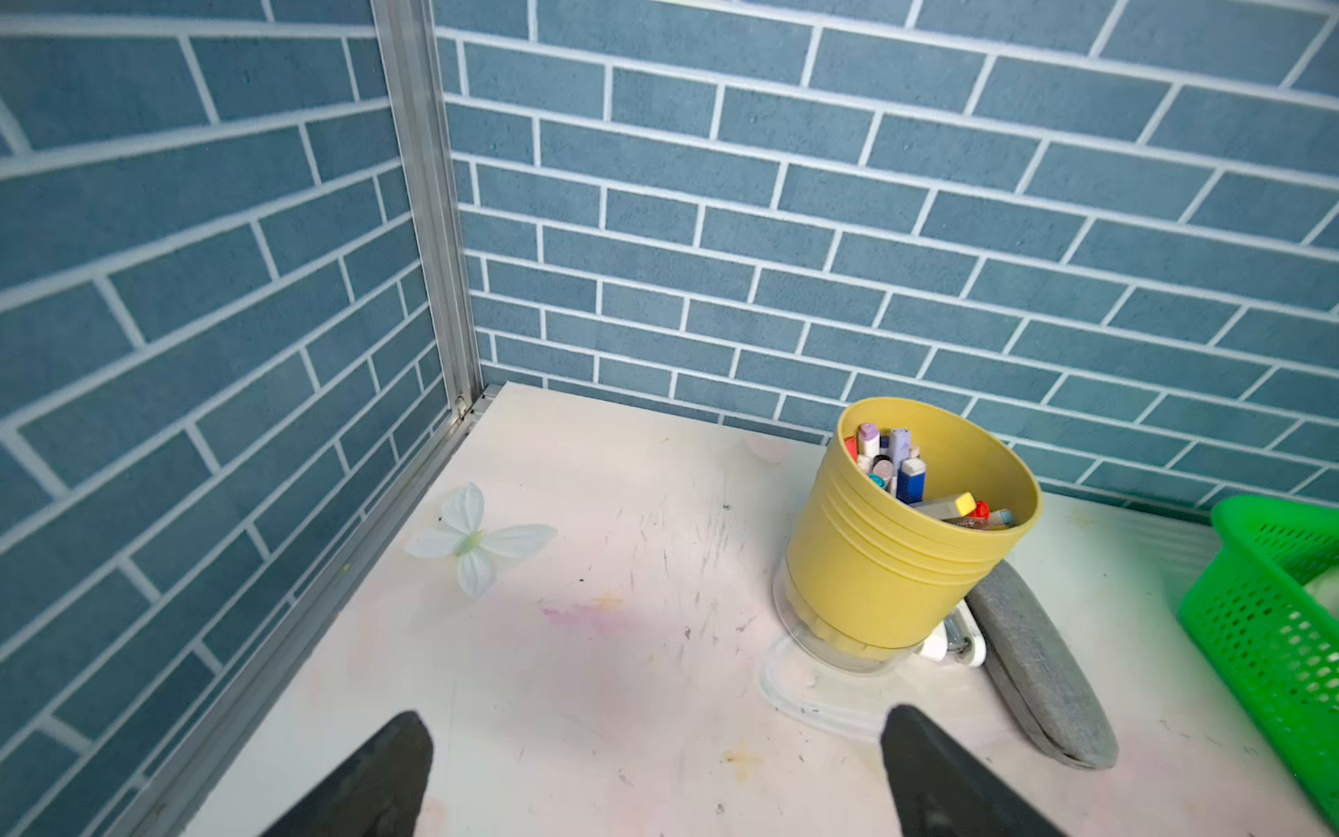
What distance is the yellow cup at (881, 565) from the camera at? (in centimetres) ~26.6 centimetres
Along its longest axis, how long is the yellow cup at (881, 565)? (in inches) ~6.6 inches
